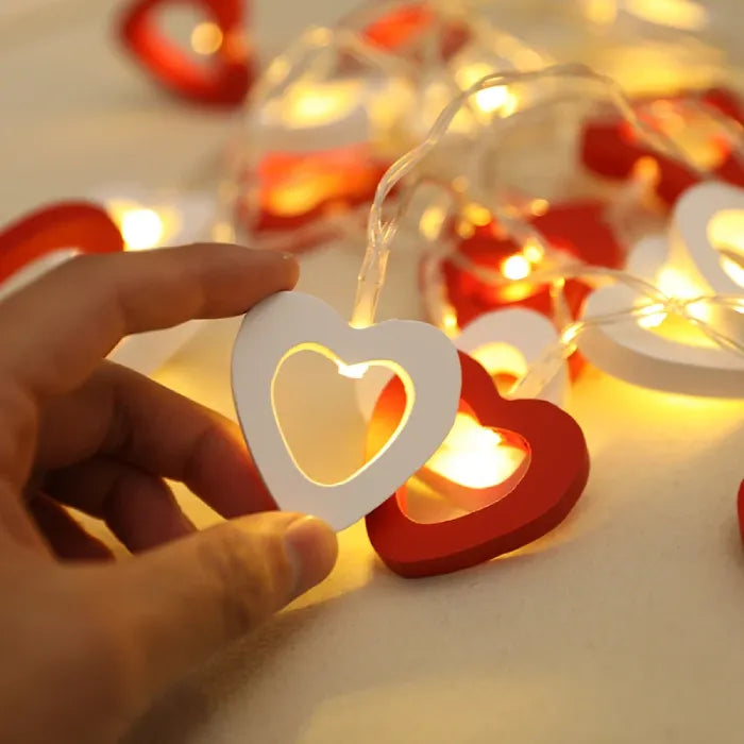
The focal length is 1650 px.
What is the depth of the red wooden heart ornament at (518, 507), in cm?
30.2
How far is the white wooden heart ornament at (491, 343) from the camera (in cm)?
33.8
